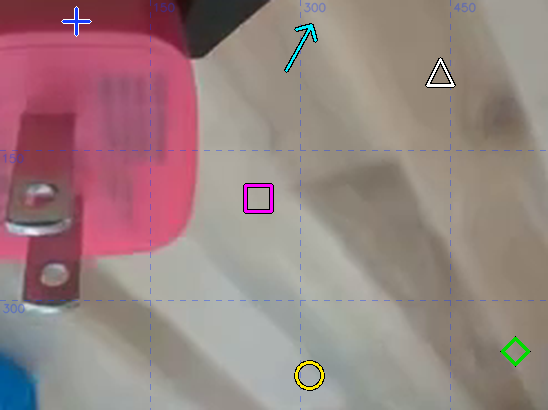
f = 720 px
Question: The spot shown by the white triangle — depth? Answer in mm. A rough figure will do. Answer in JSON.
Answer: {"estimate_mm": 242}

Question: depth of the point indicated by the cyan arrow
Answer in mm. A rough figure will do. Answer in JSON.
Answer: {"estimate_mm": 223}

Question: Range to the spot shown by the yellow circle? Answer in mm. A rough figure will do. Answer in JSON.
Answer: {"estimate_mm": 398}

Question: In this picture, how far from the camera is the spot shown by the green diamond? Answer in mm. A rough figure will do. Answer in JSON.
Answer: {"estimate_mm": 384}

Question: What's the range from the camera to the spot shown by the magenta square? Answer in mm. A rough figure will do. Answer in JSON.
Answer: {"estimate_mm": 285}

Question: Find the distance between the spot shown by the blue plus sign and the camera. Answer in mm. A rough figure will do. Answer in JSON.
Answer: {"estimate_mm": 75}

